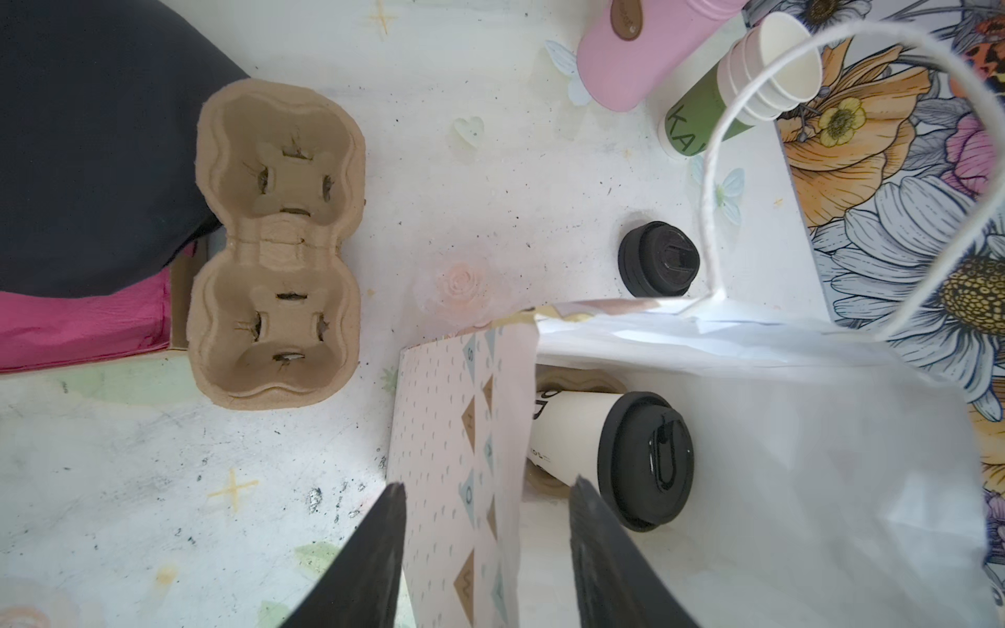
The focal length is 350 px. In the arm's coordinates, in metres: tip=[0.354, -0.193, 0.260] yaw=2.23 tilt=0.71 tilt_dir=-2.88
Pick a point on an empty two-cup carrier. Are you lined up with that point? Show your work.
Empty two-cup carrier: at (277, 245)
Where the gripper would land if lowered vertically: (487, 506)
Error right in the picture ≈ -0.096 m
Error up in the picture ≈ 0.115 m
Picture right, in the arm's axes = (cos(yaw), sin(yaw)) = (cos(2.23), sin(2.23)) = (-0.612, 0.790)
Picture up, in the arm's axes = (-sin(yaw), cos(yaw)) = (-0.790, -0.612)
Move = error right × picture right + error up × picture up = -0.096 × (-0.612, 0.790) + 0.115 × (-0.790, -0.612) = (-0.032, -0.146) m
Goal = tip + move = (0.354, -0.193) + (-0.032, -0.146) = (0.322, -0.339) m
Length of the move = √((-0.032)² + (-0.146)²) = 0.149 m
Lined up (within 0.02 m)? 0.149 ≥ 0.02, so no
